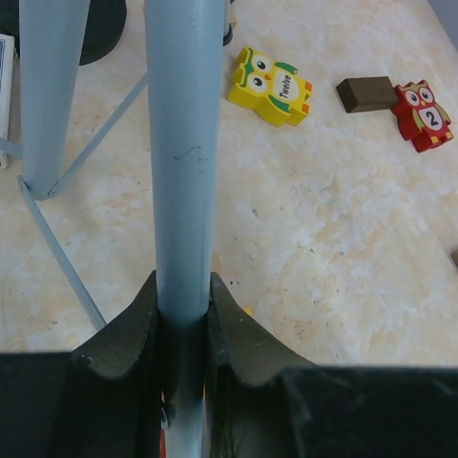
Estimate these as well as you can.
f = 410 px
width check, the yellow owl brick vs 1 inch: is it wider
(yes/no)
Yes

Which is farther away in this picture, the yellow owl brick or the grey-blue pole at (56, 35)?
The yellow owl brick

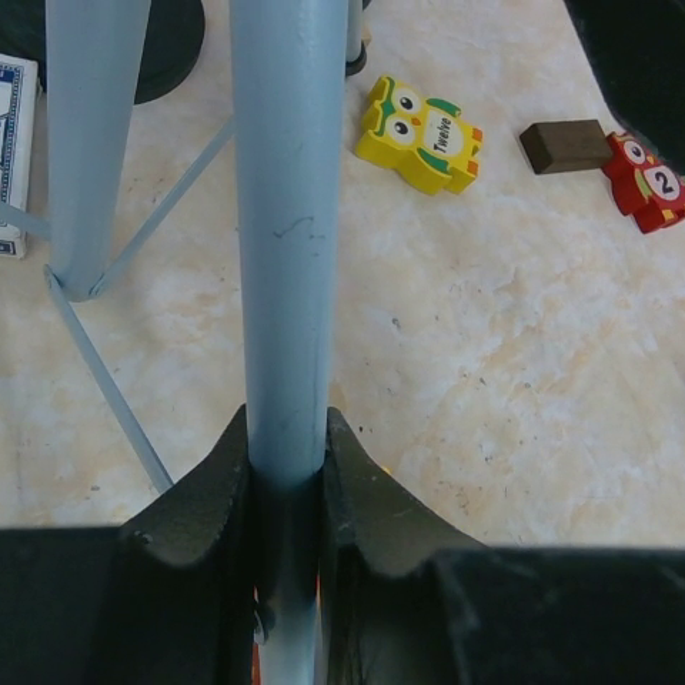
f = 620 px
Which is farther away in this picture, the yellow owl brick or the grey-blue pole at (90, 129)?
The yellow owl brick

